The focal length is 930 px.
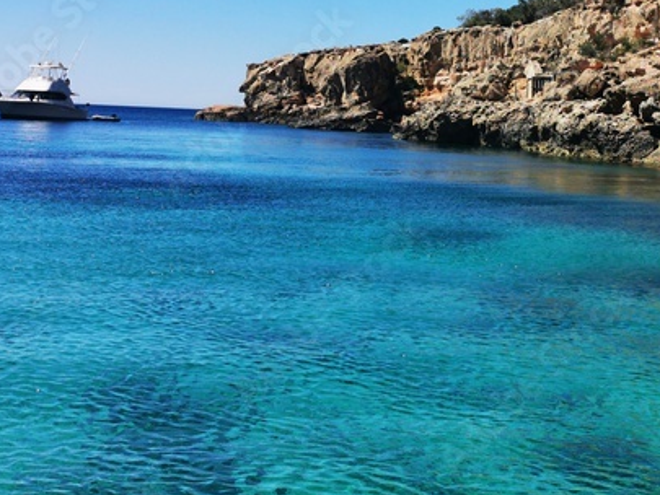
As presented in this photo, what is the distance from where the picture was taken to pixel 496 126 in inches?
2792

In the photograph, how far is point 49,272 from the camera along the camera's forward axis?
18.7 m

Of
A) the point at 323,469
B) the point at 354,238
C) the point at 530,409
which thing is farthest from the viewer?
the point at 354,238

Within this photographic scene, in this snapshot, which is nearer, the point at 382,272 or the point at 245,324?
the point at 245,324

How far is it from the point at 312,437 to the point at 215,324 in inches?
198

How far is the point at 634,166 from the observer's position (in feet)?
154

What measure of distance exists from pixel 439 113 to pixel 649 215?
5112 centimetres

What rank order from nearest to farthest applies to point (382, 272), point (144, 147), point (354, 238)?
point (382, 272) < point (354, 238) < point (144, 147)

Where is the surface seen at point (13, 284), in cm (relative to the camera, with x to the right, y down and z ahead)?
(-562, 61, 1740)

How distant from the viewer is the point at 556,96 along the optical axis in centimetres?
6274

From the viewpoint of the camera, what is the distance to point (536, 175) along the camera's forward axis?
4415cm

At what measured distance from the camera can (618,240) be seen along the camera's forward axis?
76.4 ft

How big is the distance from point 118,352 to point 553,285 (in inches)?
337

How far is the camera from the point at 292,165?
52.9 meters

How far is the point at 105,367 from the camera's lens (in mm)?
12334

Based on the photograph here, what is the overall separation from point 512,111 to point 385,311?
55.8m

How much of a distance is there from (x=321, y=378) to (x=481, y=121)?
62883 mm

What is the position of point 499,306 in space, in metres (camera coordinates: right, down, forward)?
(2.92, 1.01, 15.95)

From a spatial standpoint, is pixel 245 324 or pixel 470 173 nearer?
pixel 245 324

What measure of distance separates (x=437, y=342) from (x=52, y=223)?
15508 mm

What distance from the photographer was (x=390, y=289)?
17.5 meters

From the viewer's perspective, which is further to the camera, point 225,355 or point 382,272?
point 382,272

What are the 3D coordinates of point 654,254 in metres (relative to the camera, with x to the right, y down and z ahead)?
(7.48, 0.17, 21.06)
